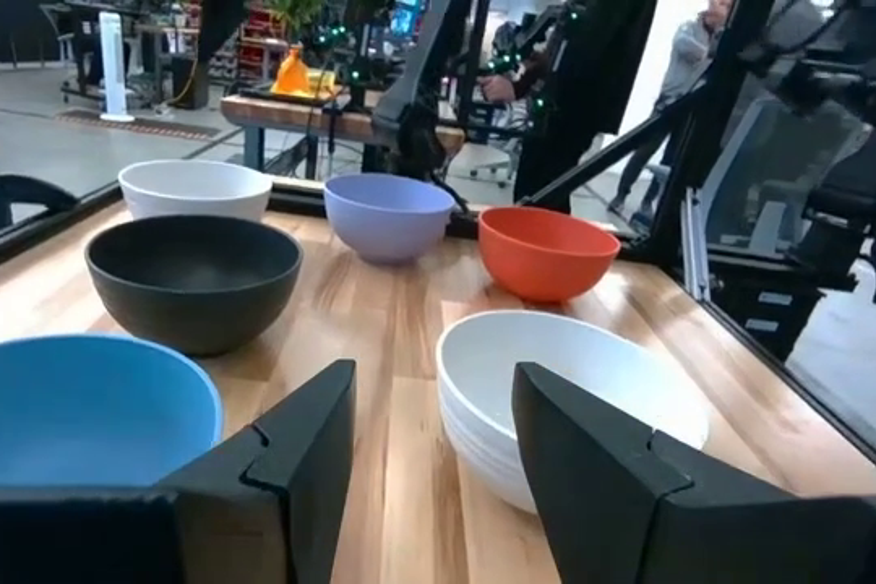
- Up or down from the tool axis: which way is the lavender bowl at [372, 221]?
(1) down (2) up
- (1) down
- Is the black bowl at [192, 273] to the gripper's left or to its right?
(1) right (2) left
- (2) left
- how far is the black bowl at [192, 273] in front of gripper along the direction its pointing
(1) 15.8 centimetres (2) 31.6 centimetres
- (2) 31.6 centimetres
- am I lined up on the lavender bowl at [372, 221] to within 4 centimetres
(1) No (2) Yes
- (1) No
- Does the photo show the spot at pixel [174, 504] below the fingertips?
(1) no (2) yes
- (2) yes
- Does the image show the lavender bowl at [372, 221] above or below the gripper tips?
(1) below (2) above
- (2) above
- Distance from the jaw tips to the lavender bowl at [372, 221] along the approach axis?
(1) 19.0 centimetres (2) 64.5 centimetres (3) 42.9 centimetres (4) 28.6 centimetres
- (3) 42.9 centimetres
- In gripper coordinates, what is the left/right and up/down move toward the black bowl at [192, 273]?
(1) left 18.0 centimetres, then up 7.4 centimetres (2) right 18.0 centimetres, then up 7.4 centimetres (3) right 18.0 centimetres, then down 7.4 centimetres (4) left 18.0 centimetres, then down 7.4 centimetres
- (4) left 18.0 centimetres, then down 7.4 centimetres
